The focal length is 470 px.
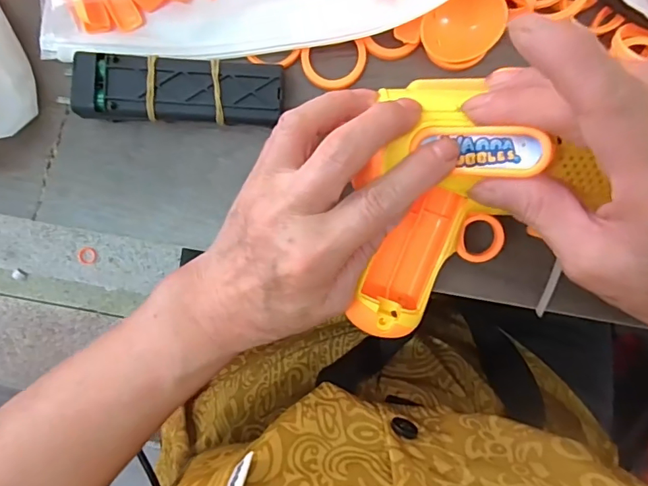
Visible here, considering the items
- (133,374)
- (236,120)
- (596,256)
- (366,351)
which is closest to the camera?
(596,256)

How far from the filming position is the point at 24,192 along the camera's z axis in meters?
0.260

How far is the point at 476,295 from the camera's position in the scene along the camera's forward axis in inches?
10.48

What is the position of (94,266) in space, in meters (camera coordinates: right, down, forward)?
(-0.504, 0.052, 1.004)

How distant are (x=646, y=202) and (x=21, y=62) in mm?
294

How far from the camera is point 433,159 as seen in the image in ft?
0.629

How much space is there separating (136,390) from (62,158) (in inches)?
5.44

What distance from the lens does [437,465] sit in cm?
20.1

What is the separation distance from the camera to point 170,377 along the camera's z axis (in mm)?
225

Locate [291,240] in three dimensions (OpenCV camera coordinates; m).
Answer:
(-0.013, -0.001, 0.188)

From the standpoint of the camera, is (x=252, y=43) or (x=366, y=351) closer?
(x=252, y=43)

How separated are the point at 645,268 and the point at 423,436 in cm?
11.5

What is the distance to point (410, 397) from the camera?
0.931 feet

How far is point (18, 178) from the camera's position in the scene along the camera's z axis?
0.854 feet

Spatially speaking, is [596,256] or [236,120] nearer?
[596,256]

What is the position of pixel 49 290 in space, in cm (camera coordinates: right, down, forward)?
(-61.6, 10.6, 101.9)

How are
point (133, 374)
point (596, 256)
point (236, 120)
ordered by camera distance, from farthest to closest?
point (236, 120) → point (133, 374) → point (596, 256)

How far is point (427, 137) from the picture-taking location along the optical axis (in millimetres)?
202

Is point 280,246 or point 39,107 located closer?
point 280,246

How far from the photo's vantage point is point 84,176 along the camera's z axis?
26.2 centimetres

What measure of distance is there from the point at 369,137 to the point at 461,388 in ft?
0.617

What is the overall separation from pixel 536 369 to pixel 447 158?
10.47 inches

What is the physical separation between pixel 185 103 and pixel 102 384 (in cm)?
14.7
